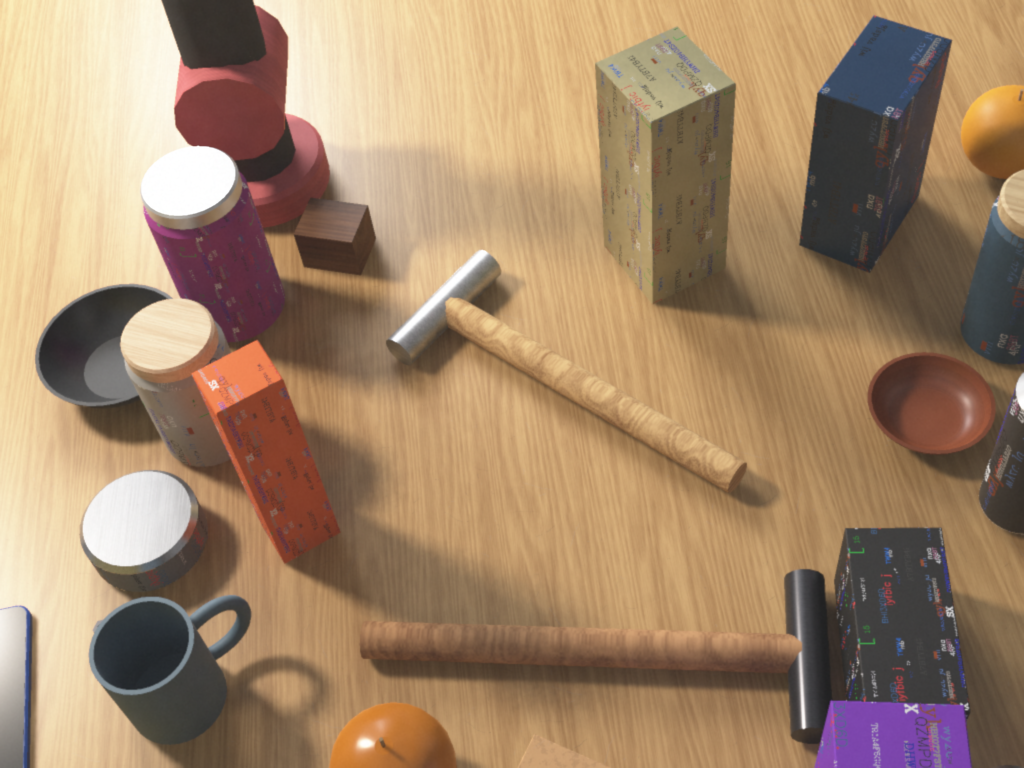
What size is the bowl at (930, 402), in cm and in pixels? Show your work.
True size ≈ 8.9 cm
Opposite edges: (868, 390), (994, 416)
Size in pixels = √((994 − 868)² + (416 − 390)²) = 129 px
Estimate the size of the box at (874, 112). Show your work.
True size ≈ 18.7 cm
Opposite edges: (842, 261), (894, 22)
Size in pixels = √((894 − 842)² + (261 − 22)²) = 245 px
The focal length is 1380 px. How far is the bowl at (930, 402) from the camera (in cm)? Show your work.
Distance = focal length × true size / size in pixels = 1380 × 8.9 / 129 = 95.2 cm
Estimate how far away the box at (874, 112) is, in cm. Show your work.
Distance = focal length × true size / size in pixels = 1380 × 18.7 / 245 = 105.3 cm
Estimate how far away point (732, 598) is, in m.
0.934
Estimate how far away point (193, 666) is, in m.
0.863
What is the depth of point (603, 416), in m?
1.015
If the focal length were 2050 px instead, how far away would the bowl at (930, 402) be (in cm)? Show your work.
Distance = focal length × true size / size in pixels = 2050 × 8.9 / 129 = 141.4 cm
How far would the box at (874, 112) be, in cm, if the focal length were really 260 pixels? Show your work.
Distance = focal length × true size / size in pixels = 260 × 18.7 / 245 = 19.8 cm
